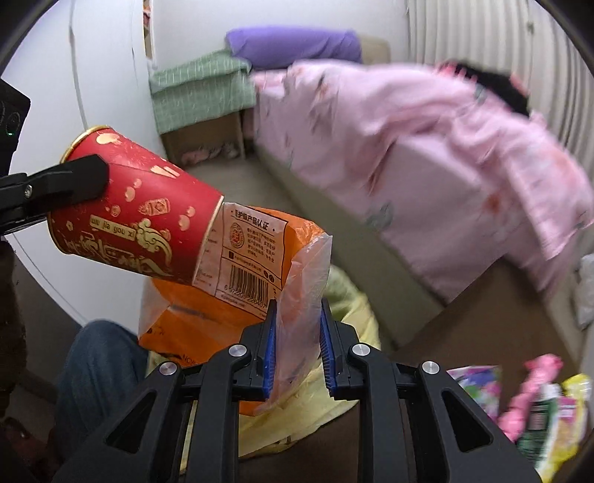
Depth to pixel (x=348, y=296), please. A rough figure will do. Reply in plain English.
Roughly 23 cm.
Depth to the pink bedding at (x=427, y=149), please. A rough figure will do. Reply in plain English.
Roughly 36 cm.
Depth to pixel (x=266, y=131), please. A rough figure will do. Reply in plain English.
Roughly 121 cm.
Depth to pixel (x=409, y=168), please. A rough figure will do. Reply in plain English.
Roughly 40 cm.
